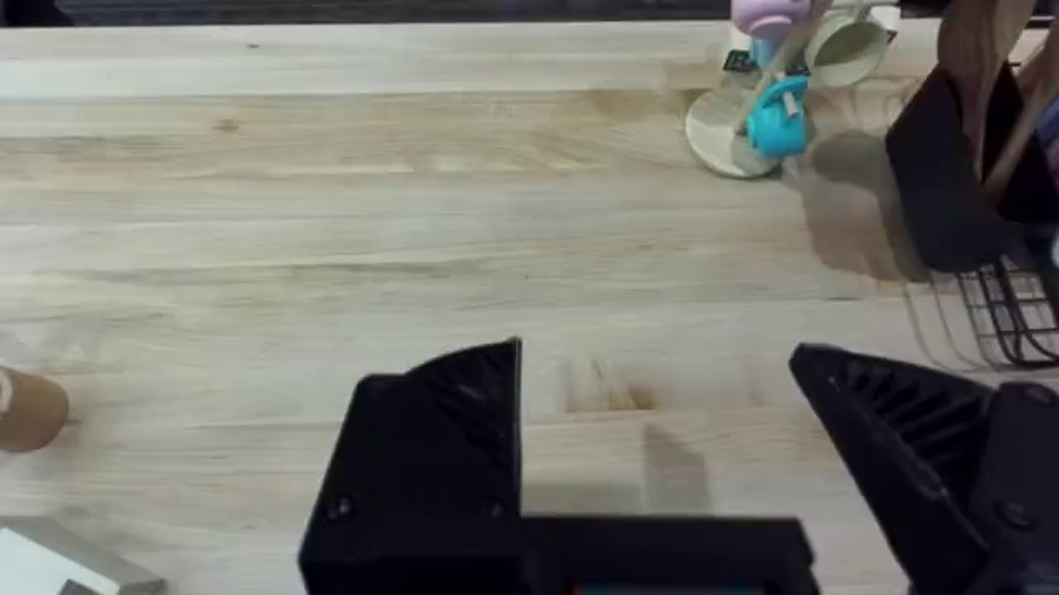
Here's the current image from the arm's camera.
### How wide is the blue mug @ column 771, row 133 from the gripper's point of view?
4.3 cm

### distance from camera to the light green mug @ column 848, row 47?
47.8 cm

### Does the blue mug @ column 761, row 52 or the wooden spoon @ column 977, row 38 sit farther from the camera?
The blue mug

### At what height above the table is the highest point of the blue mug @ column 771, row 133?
10.8 cm

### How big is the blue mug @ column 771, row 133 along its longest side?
6.2 cm

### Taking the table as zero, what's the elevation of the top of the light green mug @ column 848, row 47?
15.1 cm

